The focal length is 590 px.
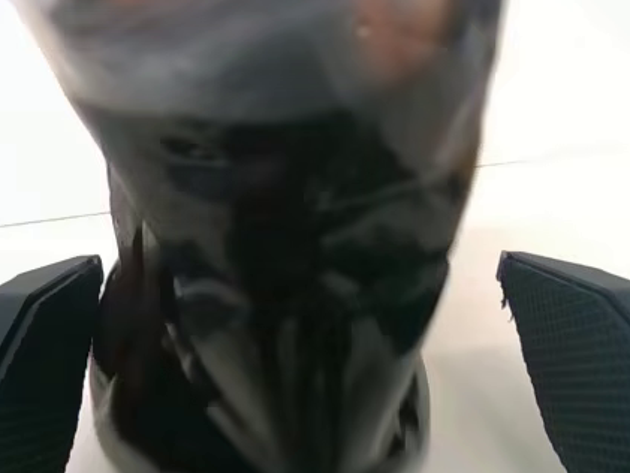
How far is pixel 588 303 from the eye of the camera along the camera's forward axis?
81 mm

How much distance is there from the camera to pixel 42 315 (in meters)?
0.07

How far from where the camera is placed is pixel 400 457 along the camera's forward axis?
0.294 feet

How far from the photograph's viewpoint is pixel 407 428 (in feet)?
0.30

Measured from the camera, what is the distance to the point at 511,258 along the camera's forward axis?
0.10m

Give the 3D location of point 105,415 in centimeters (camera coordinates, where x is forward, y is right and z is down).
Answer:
(8.7, -3.2, 2.7)

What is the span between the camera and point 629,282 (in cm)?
8.3

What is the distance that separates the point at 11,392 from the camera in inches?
2.48

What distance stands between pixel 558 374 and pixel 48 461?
0.07 m

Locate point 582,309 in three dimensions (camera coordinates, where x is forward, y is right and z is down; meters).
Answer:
(0.082, 0.035, 0.010)

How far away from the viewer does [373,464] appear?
8.3 cm

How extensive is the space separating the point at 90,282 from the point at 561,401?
71 mm

